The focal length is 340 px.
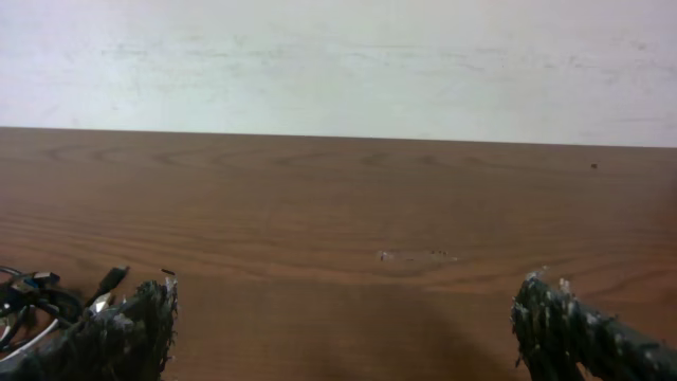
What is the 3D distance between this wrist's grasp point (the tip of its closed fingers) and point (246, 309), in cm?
22.9

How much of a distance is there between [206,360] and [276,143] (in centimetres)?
39.7

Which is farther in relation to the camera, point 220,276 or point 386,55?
point 386,55

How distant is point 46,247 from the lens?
1.200 ft

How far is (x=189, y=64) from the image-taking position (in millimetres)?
576

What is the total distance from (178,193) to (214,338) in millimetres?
247

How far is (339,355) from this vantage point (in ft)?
0.857

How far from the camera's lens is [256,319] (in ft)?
0.950

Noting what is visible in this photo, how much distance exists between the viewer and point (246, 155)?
1.835 feet

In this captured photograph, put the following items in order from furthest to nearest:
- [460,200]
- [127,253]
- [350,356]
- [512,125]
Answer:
1. [512,125]
2. [460,200]
3. [127,253]
4. [350,356]

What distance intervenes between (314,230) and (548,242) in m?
0.258

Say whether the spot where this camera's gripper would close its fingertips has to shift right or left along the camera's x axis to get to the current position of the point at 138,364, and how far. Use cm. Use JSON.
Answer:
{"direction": "left", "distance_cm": 4.8}

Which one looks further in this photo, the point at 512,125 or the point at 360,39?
the point at 512,125

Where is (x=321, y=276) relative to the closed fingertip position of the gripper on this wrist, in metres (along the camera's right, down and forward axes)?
(-0.014, 0.050, 0.237)

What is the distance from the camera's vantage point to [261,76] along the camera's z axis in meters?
0.577

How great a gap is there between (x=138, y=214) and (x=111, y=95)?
0.324m

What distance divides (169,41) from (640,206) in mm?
724

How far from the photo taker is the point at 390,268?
341 millimetres

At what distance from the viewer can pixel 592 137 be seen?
584 millimetres

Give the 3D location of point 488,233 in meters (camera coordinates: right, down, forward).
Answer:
(0.173, 0.051, 0.387)

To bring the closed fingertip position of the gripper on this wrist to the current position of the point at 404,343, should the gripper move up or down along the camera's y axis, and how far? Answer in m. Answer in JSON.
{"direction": "down", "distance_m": 0.087}

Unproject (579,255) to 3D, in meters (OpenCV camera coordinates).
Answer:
(0.254, 0.070, 0.355)

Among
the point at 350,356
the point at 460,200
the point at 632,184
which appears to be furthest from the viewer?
the point at 632,184

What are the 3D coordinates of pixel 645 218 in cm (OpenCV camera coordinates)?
(37.6, 3.6, 41.2)

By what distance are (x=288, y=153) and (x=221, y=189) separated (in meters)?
0.137

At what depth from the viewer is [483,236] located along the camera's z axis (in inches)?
15.04

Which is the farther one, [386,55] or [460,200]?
[386,55]
